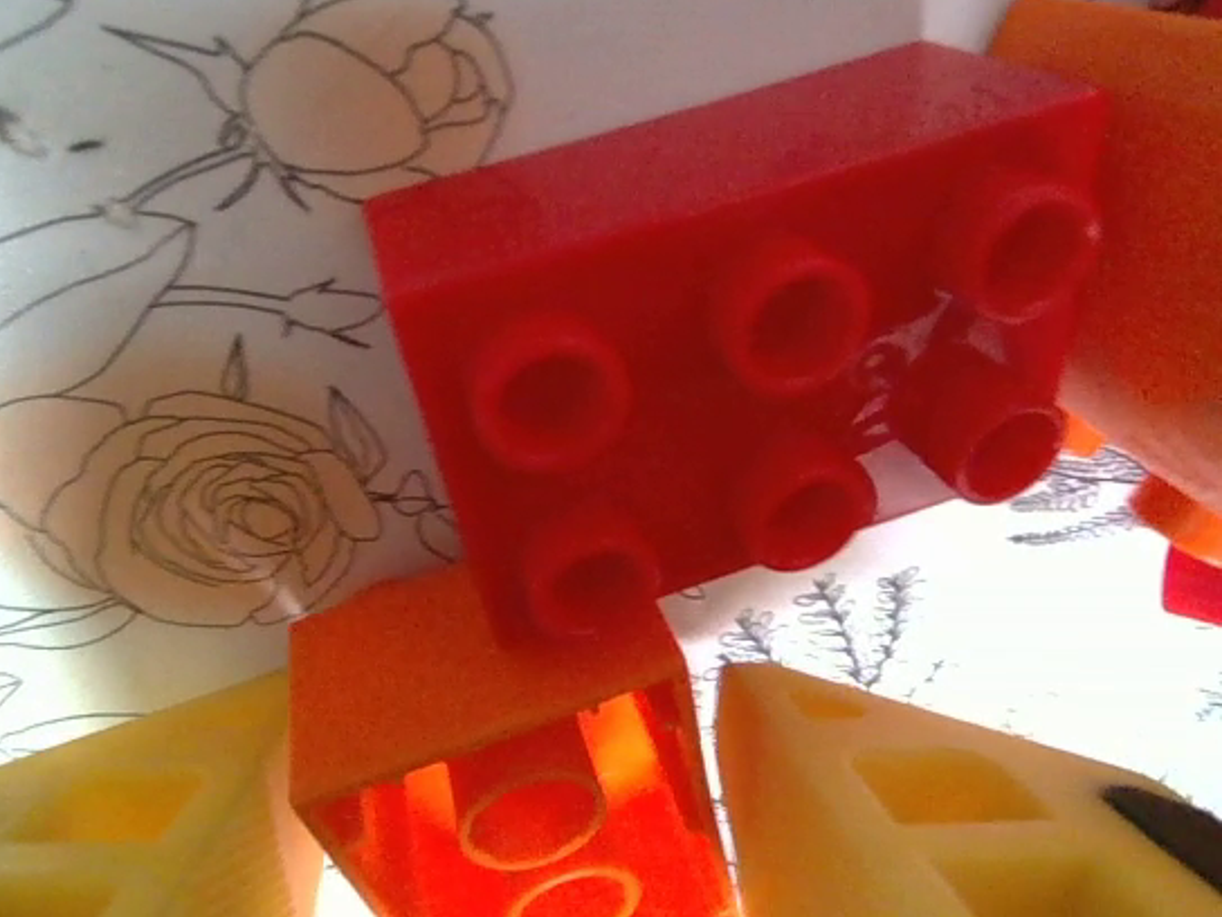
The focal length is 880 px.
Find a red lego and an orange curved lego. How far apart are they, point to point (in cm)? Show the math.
Red lego: pixel (719, 336), depth ≈ 5.5 cm
Orange curved lego: pixel (1144, 369), depth ≈ 6.1 cm
Offset across the image ≈ 3.2 cm
Depth offset = 6.1 - 5.5 = 0.6 cm
Straight-line distance = sqrt(offset across the image^2 + depth offset^2) = sqrt(3.2^2 + 0.6^2) = 3.3 cm
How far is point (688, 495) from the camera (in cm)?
6.3
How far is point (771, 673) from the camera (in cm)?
8.4
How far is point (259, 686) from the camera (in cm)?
8.4
